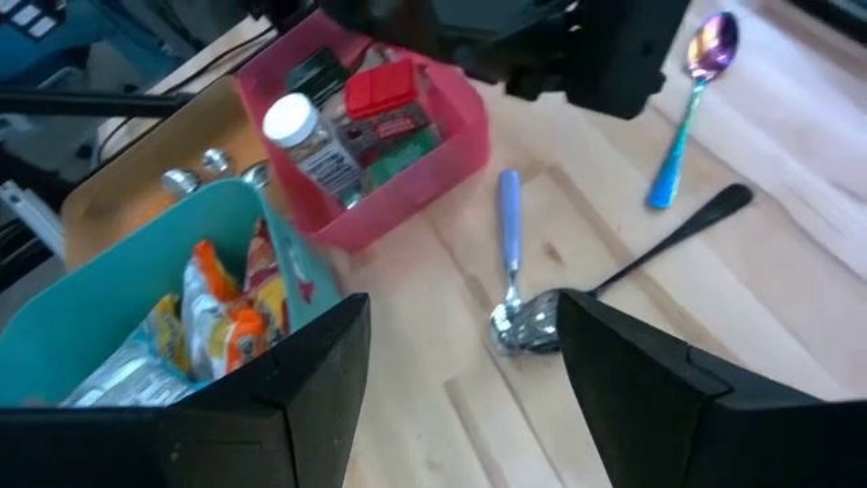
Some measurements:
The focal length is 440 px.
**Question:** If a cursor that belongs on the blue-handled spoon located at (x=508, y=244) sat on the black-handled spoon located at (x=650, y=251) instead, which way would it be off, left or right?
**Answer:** Right

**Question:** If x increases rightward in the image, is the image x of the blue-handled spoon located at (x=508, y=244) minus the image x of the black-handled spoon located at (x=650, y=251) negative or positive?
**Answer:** Negative

